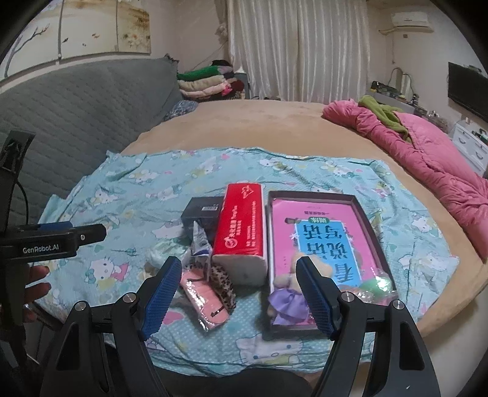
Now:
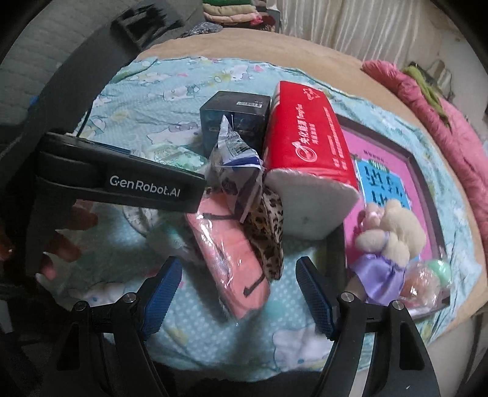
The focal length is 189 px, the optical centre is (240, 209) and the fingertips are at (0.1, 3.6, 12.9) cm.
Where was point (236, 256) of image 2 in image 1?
[206, 298]
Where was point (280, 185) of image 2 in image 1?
[220, 261]
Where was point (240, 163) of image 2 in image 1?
[200, 254]
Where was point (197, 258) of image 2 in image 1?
[188, 302]
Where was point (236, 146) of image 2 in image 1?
[200, 242]
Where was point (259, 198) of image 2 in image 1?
[211, 269]
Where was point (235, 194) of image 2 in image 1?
[202, 268]
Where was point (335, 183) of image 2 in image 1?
[246, 256]
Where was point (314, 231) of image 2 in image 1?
[253, 281]
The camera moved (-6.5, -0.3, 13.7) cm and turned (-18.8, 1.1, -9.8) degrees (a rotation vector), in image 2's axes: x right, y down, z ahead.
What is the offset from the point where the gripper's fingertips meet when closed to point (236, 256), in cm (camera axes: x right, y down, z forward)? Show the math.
Same point in image 1: (206, 298)
Lens distortion: too large to triangulate
Depth by eye ≈ 13.2 cm
Right of the camera = (x - centre x) × depth / focal length = (236 - 240) × 13.2 / 189 = -0.3 cm
Down from the camera = (y - centre y) × depth / focal length = (256 - 209) × 13.2 / 189 = 3.3 cm
From the fingertips = (right, down, depth) - fingertips = (-0.3, 3.3, 13.2) - (0.1, 3.6, 12.9) = (-0.4, -0.3, 0.3) cm
Would closing now pinch that exact spot? yes
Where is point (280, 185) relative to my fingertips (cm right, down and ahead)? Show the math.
Same point in image 1: (220, 261)
Lens distortion: small
Corrected for the turn = (220, 261) rotated by (18.8, -1.1, 9.8) degrees = (214, 194)
Disparity in x = 214 - 280 = -66 px
Pixels from centre = 214 - 240 = -26 px
Depth = (focal length × move right - pixels from centre × move ahead) / disparity = (189 × (-6.5) - (-26) × 13.7) / (-66) = (-1228.5 - (-356.2)) / (-66) = -872.3 / (-66) = 13.2 cm
Right of the camera = (x - centre x) × depth / focal length = (280 - 240) × 13.2 / 189 = 2.8 cm
Down from the camera = (y - centre y) × depth / focal length = (185 - 209) × 13.2 / 189 = -1.7 cm
From the fingertips = (right, down, depth) - fingertips = (2.8, -1.7, 13.2) - (0.1, 3.6, 12.9) = (2.7, -5.3, 0.3) cm
Would closing now pinch that exact spot? no
